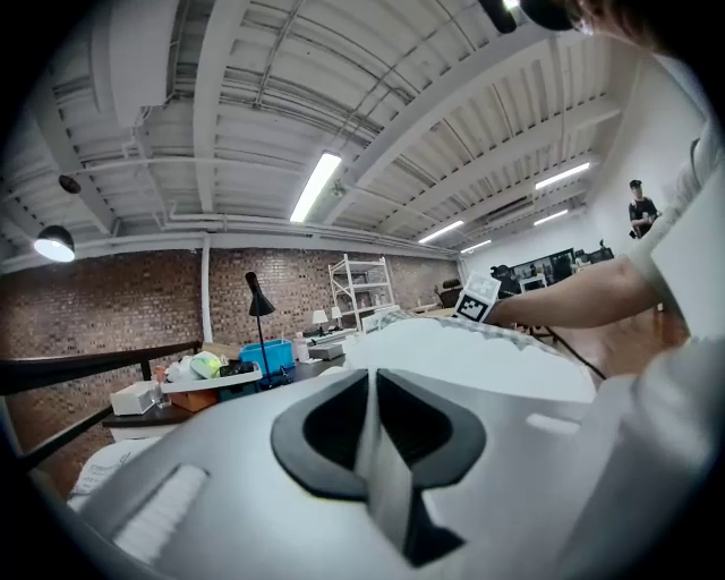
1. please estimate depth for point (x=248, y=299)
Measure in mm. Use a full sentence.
The range from the camera to point (x=248, y=299) is 2347 millimeters.
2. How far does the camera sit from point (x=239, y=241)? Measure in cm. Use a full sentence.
Looking through the camera, point (x=239, y=241) is about 239.2 centimeters away.
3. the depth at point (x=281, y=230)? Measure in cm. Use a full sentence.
The range from the camera to point (x=281, y=230) is 267.2 centimeters.
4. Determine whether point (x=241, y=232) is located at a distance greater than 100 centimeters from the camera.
Yes.
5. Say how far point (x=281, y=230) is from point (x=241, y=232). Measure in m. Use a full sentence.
The direct distance between point (x=281, y=230) and point (x=241, y=232) works out to 0.691 meters.
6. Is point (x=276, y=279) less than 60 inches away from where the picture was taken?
No.
